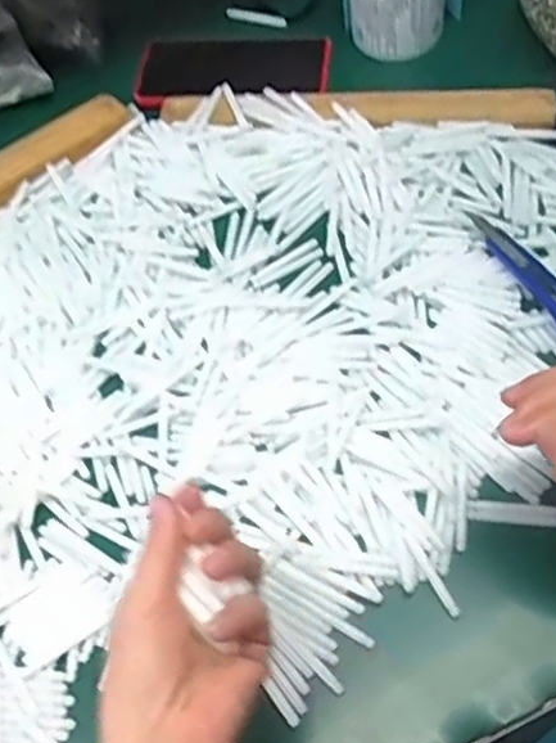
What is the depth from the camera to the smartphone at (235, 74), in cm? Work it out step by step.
Edges: (137, 77), (332, 55)
True size parallel to the image plane ≈ 16.7 cm
Size in pixels = √((332 - 137)² + (77 - 55)²) = 196 px
Focal length ≈ 770 px
Distance from the camera = focal length · true size / size in pixels = 770 · 16.7 / 196 = 65.6 cm
